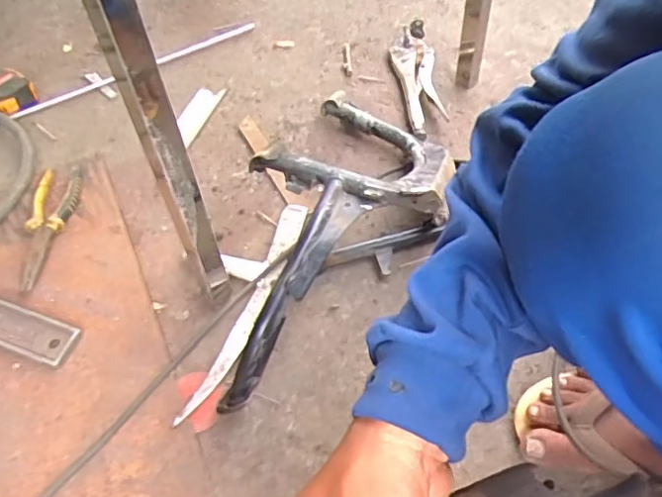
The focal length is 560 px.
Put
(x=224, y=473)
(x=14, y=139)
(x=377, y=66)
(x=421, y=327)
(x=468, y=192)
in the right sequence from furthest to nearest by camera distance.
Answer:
(x=377, y=66), (x=14, y=139), (x=224, y=473), (x=468, y=192), (x=421, y=327)

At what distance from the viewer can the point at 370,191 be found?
0.580 metres

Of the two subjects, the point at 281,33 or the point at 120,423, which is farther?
the point at 281,33

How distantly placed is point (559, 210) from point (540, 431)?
0.367 metres

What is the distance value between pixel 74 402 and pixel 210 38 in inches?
23.19

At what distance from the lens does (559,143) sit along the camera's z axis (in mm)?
201

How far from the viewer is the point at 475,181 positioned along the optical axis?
1.006 ft

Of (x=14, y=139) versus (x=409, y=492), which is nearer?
(x=409, y=492)

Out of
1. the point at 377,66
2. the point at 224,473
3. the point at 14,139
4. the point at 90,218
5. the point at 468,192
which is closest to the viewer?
the point at 468,192

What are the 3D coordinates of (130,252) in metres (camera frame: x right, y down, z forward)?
(-0.232, 0.005, 0.650)

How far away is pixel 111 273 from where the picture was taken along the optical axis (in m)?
0.636

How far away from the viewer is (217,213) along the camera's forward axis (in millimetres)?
693

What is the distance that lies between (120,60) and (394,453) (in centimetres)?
29.8

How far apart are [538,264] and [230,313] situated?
0.450 metres

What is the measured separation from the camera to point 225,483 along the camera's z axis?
1.672 feet

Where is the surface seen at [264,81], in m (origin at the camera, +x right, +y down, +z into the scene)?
(-0.099, -0.248, 0.838)

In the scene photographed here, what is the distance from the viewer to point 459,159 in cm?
73.7

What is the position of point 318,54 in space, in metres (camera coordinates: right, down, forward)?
(-0.020, -0.295, 0.861)

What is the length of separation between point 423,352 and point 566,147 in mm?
116

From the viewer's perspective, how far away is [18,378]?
22.24 inches

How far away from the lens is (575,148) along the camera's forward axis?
0.630ft

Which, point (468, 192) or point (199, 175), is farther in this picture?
point (199, 175)

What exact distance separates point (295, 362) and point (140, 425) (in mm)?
159
